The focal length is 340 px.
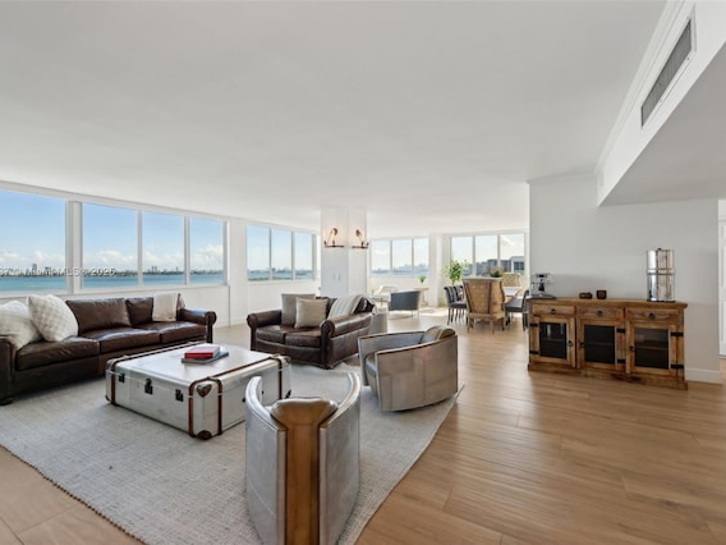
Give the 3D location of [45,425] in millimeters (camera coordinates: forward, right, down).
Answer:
(2718, -2543, 1221)

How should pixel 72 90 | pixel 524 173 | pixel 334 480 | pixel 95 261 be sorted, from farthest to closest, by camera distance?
pixel 95 261, pixel 524 173, pixel 72 90, pixel 334 480

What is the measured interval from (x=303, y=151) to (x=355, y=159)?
1.93 feet

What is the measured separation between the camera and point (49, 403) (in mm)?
3151

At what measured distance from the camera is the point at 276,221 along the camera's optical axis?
8.72 m

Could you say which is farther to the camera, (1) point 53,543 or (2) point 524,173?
(2) point 524,173

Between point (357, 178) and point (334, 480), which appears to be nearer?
point (334, 480)

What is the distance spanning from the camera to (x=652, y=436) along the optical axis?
2585mm

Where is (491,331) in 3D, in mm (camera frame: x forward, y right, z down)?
(6732, 2515, 1162)

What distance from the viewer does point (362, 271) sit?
7293 mm

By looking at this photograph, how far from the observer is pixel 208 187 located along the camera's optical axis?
16.3ft

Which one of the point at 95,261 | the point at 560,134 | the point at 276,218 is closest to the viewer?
the point at 560,134

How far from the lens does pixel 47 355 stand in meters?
3.38

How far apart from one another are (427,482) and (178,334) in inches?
157

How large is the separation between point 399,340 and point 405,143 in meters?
1.96

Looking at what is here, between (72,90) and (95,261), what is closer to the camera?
(72,90)

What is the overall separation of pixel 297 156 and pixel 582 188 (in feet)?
11.7

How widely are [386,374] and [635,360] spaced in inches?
115

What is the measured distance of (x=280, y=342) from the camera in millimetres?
4593

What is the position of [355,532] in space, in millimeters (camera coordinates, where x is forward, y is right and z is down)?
(1645, -35, 1249)

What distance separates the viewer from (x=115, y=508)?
180cm

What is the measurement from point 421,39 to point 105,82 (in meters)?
2.03

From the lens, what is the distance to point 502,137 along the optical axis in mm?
3172
